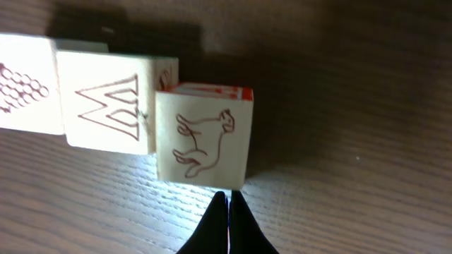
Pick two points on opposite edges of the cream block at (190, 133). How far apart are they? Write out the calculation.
Physical size ≈ 2.9 cm
Edges: (156, 130), (248, 139)
Apparent size = √((248 − 156)² + (139 − 130)²) = 92 px
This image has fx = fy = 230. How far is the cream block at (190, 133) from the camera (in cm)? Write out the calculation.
Distance = focal length × physical size ÷ apparent size = 230 × 2.9 ÷ 92 = 7.2 cm
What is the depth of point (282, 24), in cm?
8.6
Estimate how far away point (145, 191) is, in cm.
11.4
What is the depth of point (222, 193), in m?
0.089
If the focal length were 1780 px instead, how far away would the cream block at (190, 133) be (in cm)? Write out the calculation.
Distance = focal length × physical size ÷ apparent size = 1780 × 2.9 ÷ 92 = 56.1 cm
